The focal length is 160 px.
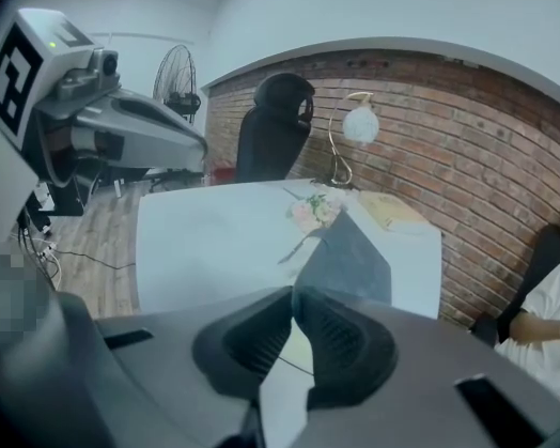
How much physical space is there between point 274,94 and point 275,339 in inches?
26.20

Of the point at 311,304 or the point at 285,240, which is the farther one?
the point at 285,240

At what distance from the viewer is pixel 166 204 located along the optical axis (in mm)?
356

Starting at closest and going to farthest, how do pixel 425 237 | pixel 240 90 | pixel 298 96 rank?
pixel 425 237
pixel 298 96
pixel 240 90

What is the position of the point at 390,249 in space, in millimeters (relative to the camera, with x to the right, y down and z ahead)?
(258, 66, 327)

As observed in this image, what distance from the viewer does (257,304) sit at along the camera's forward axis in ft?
0.29

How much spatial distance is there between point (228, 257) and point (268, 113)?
45.4 cm

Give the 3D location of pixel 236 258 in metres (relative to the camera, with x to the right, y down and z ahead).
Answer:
(-0.070, 0.055, 0.260)

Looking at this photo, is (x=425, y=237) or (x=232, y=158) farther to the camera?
(x=232, y=158)

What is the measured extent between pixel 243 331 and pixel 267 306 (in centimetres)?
2.4

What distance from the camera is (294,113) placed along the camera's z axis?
0.55 m

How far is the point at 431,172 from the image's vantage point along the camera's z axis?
0.45 meters

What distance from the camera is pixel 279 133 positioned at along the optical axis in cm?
54.6

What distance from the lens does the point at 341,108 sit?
0.66m

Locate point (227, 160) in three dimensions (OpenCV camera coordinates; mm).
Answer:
(-633, -723, 1779)

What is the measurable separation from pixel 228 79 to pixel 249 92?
58.2 centimetres

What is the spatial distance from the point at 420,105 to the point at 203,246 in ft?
2.82

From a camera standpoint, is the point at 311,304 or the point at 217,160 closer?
the point at 311,304

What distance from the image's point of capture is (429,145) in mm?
424

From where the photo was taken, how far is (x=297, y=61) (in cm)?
74.9

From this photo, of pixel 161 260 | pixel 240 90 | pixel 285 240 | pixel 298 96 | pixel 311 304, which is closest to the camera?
pixel 311 304

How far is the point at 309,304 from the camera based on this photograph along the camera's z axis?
101mm

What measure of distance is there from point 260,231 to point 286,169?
594 mm
